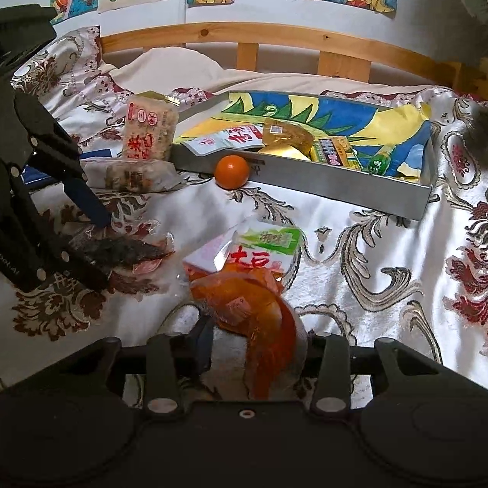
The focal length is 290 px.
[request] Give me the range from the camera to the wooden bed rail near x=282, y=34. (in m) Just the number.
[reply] 0.498
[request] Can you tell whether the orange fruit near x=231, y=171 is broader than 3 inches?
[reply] Nope
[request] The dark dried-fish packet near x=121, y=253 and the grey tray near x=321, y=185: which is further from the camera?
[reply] grey tray
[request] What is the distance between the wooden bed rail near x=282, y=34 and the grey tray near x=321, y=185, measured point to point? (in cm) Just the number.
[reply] 49.3
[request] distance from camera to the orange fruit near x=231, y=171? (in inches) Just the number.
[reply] 10.0
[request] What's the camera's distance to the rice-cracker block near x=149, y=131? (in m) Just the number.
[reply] 0.284
